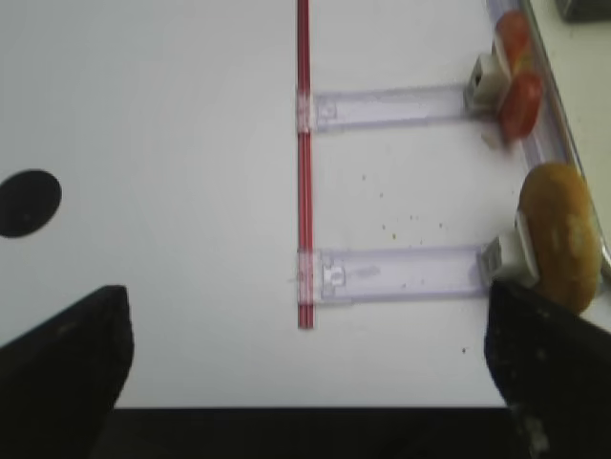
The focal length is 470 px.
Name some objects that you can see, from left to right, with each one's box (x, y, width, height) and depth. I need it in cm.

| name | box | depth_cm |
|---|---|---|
| black round disc | [0, 170, 61, 68] | 37.0 |
| red rod | [297, 0, 17, 329] | 30.8 |
| clear plastic strip | [300, 246, 187, 58] | 31.8 |
| clear plastic strip | [309, 85, 160, 47] | 37.0 |
| white plastic block | [464, 54, 46, 60] | 33.0 |
| white plastic block | [479, 211, 60, 76] | 26.6 |
| orange-brown toy potato | [518, 164, 83, 150] | 24.2 |

